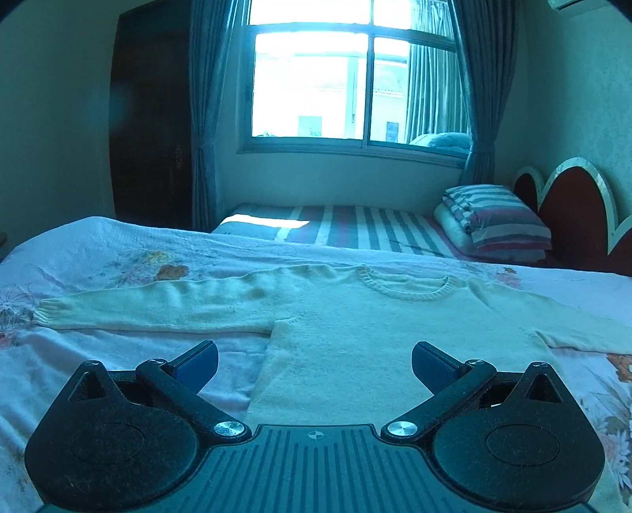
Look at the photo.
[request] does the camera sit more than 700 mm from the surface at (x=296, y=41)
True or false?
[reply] True
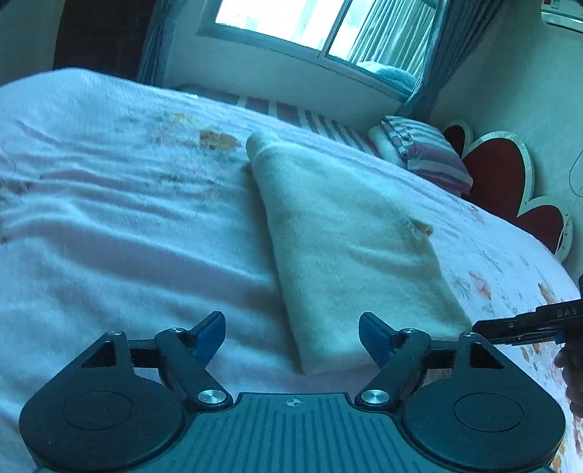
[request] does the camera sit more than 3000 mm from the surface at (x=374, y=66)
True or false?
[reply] False
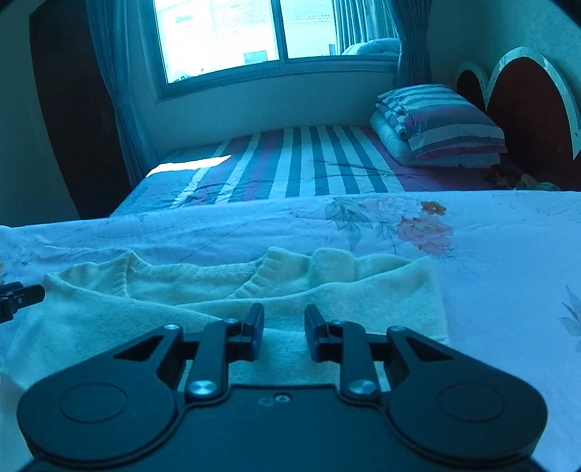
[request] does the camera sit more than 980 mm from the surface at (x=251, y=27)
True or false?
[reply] True
